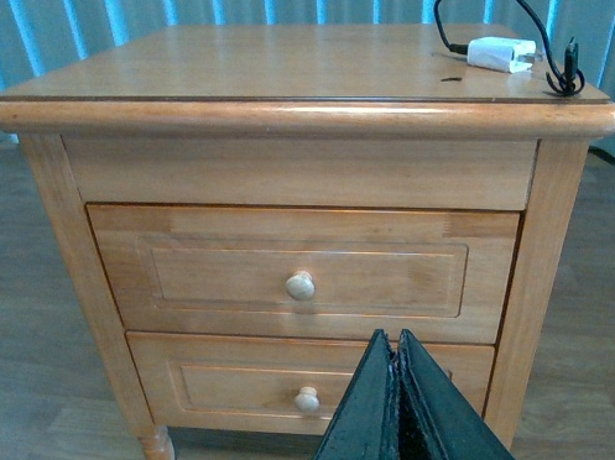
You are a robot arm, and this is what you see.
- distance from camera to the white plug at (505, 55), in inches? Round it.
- About 16 inches.
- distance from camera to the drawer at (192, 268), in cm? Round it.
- I'd estimate 45 centimetres.
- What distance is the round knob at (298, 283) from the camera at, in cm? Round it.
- Maybe 43 centimetres.
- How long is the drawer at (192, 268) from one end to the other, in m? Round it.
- My estimate is 0.37 metres.
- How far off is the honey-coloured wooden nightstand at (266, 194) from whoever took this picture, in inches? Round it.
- The depth is 16 inches.
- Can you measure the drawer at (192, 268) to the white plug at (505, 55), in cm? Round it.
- About 33 centimetres.
